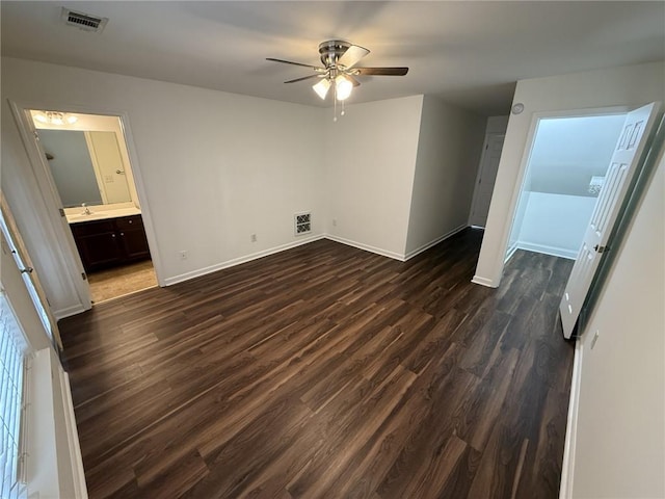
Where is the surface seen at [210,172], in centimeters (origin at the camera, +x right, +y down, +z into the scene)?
(-165, -104, 353)

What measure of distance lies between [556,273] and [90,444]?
5.42 meters

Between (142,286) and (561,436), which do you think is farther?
(142,286)

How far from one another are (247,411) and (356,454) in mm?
777

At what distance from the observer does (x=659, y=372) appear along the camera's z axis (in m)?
0.92

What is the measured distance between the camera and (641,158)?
2096 mm

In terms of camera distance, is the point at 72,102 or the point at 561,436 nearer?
the point at 561,436

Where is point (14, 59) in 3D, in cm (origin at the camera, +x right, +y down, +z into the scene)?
(-264, -157, 216)

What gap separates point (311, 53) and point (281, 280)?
2.57 m

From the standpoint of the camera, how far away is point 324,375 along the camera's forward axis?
208cm

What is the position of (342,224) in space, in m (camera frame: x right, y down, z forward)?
(0.19, -0.50, 5.09)

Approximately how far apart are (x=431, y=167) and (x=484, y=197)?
103 inches

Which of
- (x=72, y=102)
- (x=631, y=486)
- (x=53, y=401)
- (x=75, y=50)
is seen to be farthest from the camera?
(x=72, y=102)

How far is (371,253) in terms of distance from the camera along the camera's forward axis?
15.2 feet

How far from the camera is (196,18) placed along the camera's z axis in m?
1.55

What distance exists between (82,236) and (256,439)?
149 inches

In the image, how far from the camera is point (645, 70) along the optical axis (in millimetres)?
2166

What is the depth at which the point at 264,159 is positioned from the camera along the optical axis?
405 centimetres

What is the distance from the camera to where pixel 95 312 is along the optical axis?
2.84 meters

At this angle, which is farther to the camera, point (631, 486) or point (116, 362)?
point (116, 362)

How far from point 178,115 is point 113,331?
2465mm

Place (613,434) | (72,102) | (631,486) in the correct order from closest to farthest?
1. (631,486)
2. (613,434)
3. (72,102)

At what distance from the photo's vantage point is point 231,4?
1420mm
